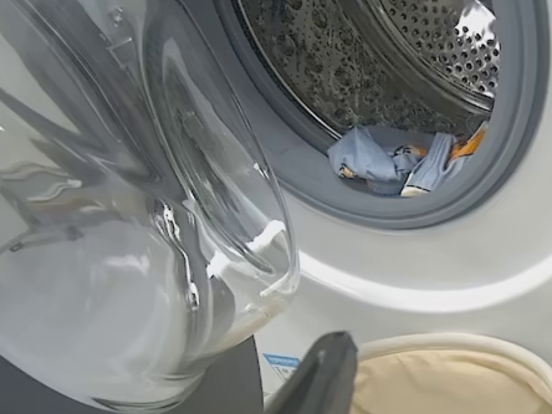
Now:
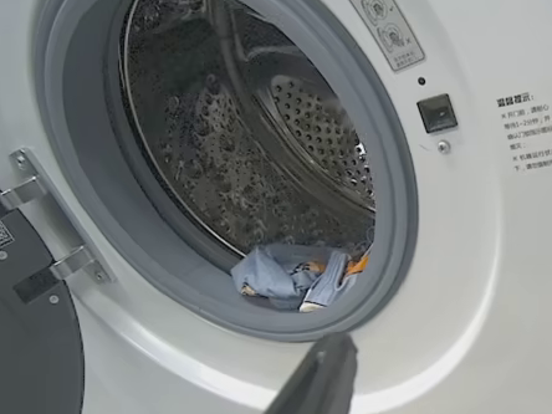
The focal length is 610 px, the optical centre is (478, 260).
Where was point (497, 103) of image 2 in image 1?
out of view
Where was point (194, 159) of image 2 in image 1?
[286, 35]
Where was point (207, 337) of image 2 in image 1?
[302, 219]
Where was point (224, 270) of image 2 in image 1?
[320, 150]
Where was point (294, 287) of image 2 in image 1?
[394, 171]
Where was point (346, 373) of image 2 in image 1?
on the gripper
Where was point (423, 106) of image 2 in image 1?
out of view
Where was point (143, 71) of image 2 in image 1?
out of view
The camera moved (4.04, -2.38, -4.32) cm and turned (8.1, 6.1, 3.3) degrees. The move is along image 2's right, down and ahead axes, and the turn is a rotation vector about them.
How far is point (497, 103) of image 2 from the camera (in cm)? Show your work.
Same point in image 1: out of view, so can't triangulate
Depth by eye ~ 36.5 cm
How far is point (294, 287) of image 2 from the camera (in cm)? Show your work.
Same point in image 1: (394, 171)
Lens distortion: small
Without the rotation = (394, 171) rotated by (-8.1, -6.1, -3.3) degrees = (325, 264)
Shift in x = 325 - 294 = 31 px
Pixels from centre = 325 - 478 = -153 px
Depth = (focal length * move right - pixels from centre * move ahead) / shift = (610 * 4.04 - (-153) * (-4.32)) / 31 = (2464.4 - 660.96) / 31 = 1803.44 / 31 = 58.2 cm
